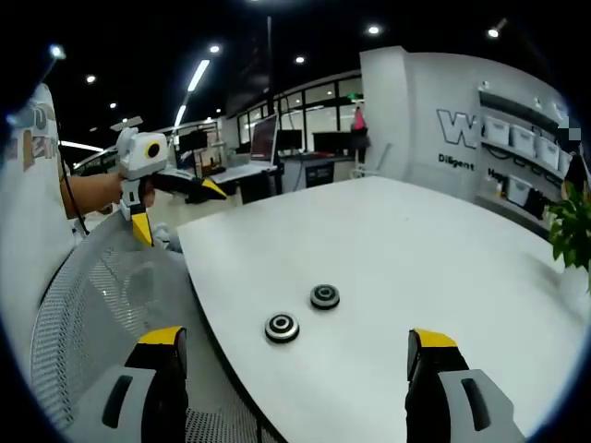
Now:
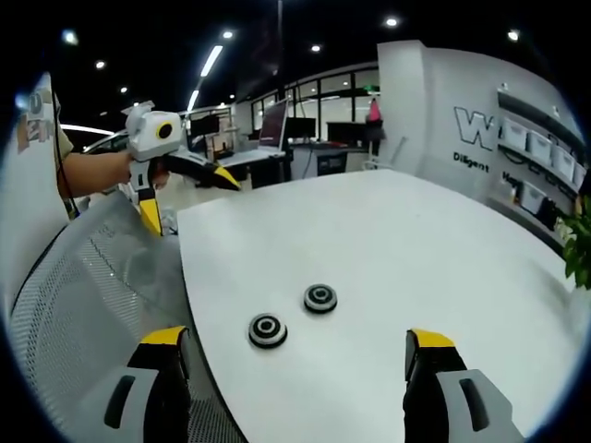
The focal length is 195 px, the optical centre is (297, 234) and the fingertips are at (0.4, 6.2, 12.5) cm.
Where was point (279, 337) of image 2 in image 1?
[292, 332]
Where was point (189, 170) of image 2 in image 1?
[177, 185]
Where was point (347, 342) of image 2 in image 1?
[353, 334]
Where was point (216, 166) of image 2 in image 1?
[203, 179]
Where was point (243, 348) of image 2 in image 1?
[260, 343]
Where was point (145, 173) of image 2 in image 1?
[136, 191]
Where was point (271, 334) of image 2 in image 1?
[285, 330]
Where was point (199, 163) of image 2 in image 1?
[187, 178]
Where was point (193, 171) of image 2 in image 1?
[181, 186]
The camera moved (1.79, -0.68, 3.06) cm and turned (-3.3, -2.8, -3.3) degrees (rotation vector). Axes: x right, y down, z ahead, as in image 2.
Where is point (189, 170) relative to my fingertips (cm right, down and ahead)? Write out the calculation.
In image 1: (177, 185)
Lens distortion: too large to triangulate
Depth ~ 24.6 cm
Right of the camera ~ -16.0 cm
Down from the camera ~ -9.5 cm
From the fingertips = (right, down, depth) - fingertips = (-16.0, -9.5, 24.6) - (0.4, 6.2, 12.5) = (-16.4, -15.7, 12.1) cm
Between the fingers? no
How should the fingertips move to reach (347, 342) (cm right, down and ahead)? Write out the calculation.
In image 1: (353, 334)
Lens distortion: too large to triangulate
Depth ~ 19.5 cm
Right of the camera ~ 5.7 cm
Down from the camera ~ 12.5 cm
From the fingertips = (right, down, depth) - fingertips = (5.7, 12.5, 19.5) - (0.4, 6.2, 12.5) = (5.3, 6.3, 7.0) cm
Between the fingers? no
